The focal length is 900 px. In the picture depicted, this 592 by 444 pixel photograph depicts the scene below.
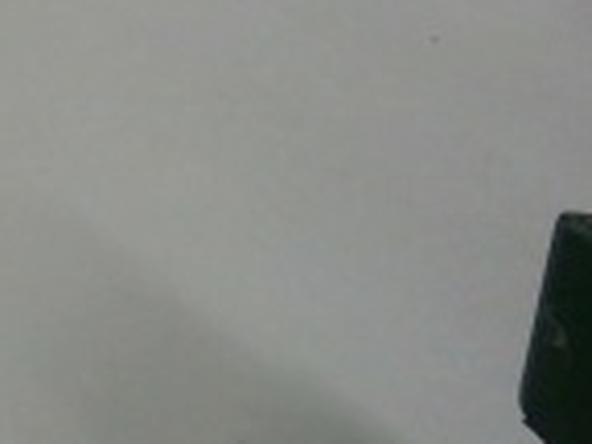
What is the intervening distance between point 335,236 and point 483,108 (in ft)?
0.119

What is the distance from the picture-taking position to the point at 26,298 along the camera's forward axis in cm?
15.8

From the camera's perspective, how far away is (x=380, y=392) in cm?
14.4

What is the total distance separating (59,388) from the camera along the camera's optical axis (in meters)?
0.148

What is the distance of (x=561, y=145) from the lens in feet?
0.548

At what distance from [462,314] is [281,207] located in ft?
0.118

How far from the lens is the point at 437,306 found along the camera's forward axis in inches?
5.98

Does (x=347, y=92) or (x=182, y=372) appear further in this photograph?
(x=347, y=92)

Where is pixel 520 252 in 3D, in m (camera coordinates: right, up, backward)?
(0.034, -0.005, -0.156)

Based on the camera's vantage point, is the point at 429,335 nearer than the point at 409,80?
Yes

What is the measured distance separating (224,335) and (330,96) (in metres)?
0.053

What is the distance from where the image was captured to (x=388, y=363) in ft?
0.482

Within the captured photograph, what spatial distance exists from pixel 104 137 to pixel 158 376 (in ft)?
0.177

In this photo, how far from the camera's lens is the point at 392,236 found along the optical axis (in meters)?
0.160

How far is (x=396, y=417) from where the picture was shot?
14.2cm

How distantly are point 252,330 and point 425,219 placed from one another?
0.114 ft

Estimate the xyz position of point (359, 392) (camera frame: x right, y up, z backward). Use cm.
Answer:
(0.9, -2.7, -14.5)

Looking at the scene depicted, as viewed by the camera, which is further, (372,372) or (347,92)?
(347,92)

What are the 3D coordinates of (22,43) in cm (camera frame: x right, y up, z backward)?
(-6.0, 4.0, -19.4)

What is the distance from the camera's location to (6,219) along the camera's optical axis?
0.168 meters
